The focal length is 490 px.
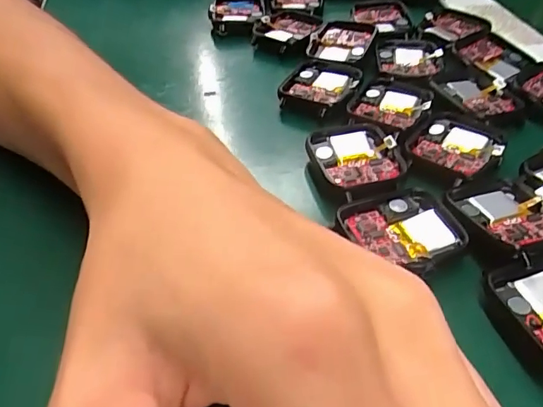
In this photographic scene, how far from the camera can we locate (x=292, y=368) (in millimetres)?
78

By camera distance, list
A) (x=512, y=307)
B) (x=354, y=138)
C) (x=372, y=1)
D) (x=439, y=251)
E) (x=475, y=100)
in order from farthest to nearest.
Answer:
(x=372, y=1) → (x=475, y=100) → (x=354, y=138) → (x=439, y=251) → (x=512, y=307)

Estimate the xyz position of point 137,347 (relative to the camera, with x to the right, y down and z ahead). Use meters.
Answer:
(-0.029, 0.031, 0.104)

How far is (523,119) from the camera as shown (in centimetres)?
24.5

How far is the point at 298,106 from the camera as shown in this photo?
0.25m

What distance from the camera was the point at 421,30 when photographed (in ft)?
1.02

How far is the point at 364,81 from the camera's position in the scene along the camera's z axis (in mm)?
260

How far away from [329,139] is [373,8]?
6.45 inches

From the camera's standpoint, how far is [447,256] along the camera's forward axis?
179mm

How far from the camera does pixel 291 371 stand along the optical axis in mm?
78

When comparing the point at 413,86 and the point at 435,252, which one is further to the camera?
the point at 413,86

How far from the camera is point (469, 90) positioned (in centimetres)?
25.8

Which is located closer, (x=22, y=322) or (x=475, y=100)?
(x=22, y=322)

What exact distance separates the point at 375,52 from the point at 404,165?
105mm

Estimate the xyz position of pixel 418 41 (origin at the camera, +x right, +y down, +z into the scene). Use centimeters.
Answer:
(9.0, -9.9, 29.8)

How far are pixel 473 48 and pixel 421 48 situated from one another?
29 millimetres

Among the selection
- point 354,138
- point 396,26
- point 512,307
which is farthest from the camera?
point 396,26

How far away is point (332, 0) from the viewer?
357mm

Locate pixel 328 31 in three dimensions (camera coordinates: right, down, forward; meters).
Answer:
(0.036, -0.108, 0.306)

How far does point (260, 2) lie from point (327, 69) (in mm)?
106

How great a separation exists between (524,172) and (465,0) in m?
0.20

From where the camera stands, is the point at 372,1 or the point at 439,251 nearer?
the point at 439,251

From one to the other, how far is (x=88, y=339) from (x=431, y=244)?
4.91 inches
